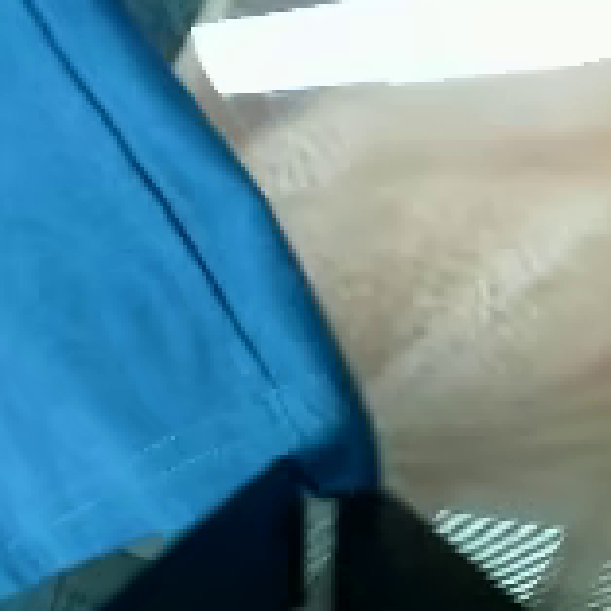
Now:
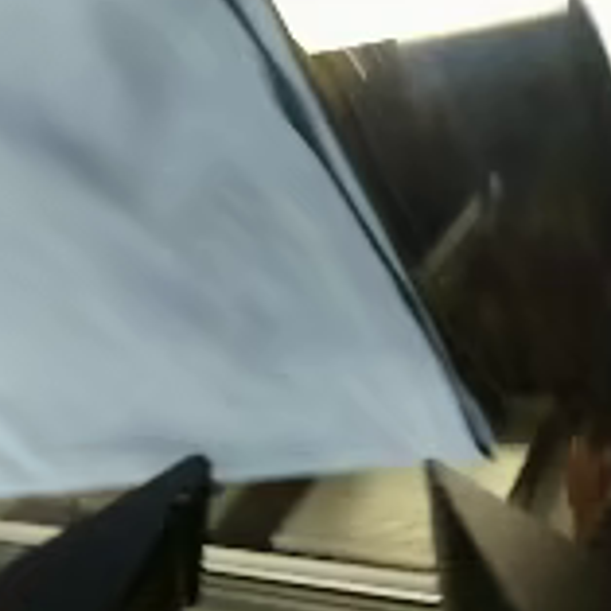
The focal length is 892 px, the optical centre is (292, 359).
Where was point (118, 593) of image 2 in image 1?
on the gripper
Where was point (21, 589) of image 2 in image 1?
on the gripper
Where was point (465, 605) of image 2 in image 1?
on the gripper
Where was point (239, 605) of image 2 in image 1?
out of view
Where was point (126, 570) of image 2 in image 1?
on the gripper
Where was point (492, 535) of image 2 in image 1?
on the gripper
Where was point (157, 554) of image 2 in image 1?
on the gripper
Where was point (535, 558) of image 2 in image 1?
on the gripper
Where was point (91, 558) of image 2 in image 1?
on the gripper
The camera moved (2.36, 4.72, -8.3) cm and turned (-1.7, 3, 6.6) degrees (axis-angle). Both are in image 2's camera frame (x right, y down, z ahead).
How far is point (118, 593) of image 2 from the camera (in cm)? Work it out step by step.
In image 1: it moves with the camera, so can't triangulate
Depth ≈ 13.9 cm
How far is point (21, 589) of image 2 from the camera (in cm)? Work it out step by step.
In image 1: it moves with the camera, so can't triangulate
Depth ≈ 13.2 cm
